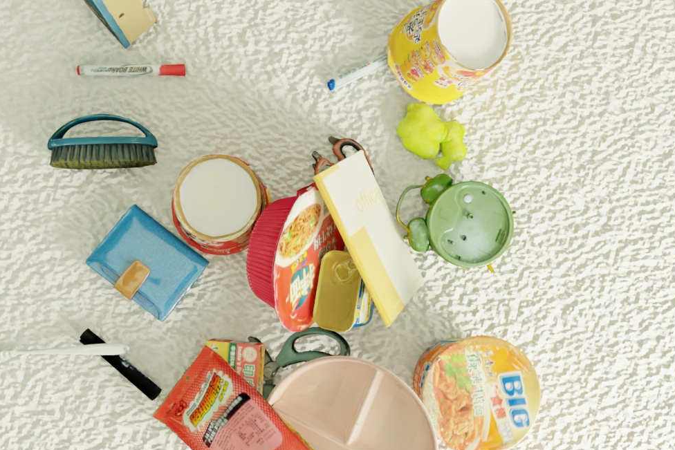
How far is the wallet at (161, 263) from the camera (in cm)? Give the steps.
Edges: (108, 233), (185, 293)
True span across the line of sight ≈ 13.2 cm
Span in pixels = √((185 - 108)² + (293 - 233)²) = 98 px
Focal length ≈ 630 px
Distance from the camera = focal length · true span / span in pixels = 630 · 13.2 / 98 = 84.9 cm
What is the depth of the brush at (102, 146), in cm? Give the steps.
Edges: (47, 142), (157, 142)
True span across the line of sight ≈ 14.6 cm
Span in pixels = 157 - 47 = 110 px
Distance from the camera = focal length · true span / span in pixels = 630 · 14.6 / 110 = 83.6 cm
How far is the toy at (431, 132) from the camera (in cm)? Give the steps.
Edges: (401, 120), (466, 155)
True span across the line of sight ≈ 10.3 cm
Span in pixels = √((466 - 401)² + (155 - 120)²) = 74 px
Distance from the camera = focal length · true span / span in pixels = 630 · 10.3 / 74 = 87.7 cm
